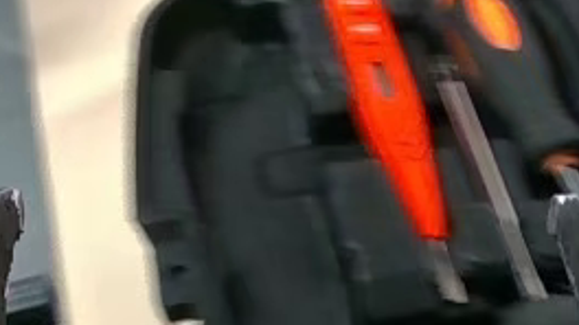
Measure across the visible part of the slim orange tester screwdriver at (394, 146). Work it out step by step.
True span ≈ 1.8 cm
Edge pixels: (372, 153), (431, 137)
Span in pixels = √((431 − 372)² + (153 − 137)²) = 61 px
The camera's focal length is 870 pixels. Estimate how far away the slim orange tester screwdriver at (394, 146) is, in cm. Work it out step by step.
Depth = focal length × true span / span in pixels = 870 × 1.8 / 61 = 25.7 cm
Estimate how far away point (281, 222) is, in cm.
25.5
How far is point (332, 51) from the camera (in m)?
0.278
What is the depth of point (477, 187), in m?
0.239
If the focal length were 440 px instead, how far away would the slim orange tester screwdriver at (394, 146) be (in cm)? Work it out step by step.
Depth = focal length × true span / span in pixels = 440 × 1.8 / 61 = 13.0 cm
